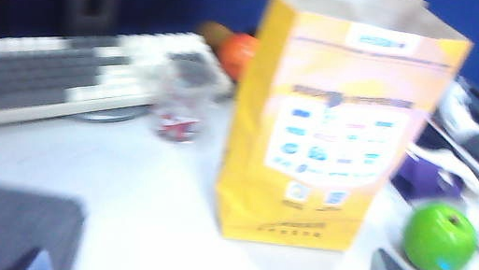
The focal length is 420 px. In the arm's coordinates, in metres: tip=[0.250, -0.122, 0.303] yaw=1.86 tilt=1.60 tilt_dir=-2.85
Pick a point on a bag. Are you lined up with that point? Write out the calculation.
Bag: pixel (339, 130)
Where the gripper would land if lowered straight down: below the image
Gap right in the image ≈ 0.113 m
Gap up in the image ≈ 0.250 m
Image right, in the arm's axes = (cos(yaw), sin(yaw)) = (cos(1.86), sin(1.86)) = (-0.285, 0.958)
Image up, in the arm's axes = (-sin(yaw), cos(yaw)) = (-0.958, -0.285)
Move = gap right × image right + gap up × image up = 0.113 × (-0.285, 0.958) + 0.250 × (-0.958, -0.285) = (-0.272, 0.037) m
New position = tip + move = (0.250, -0.122) + (-0.272, 0.037) = (-0.022, -0.085) m
Length of the move = √((-0.272)² + 0.037²) = 0.275 m
Lined up (within 0.02 m)? 0.275 ≥ 0.02, so no
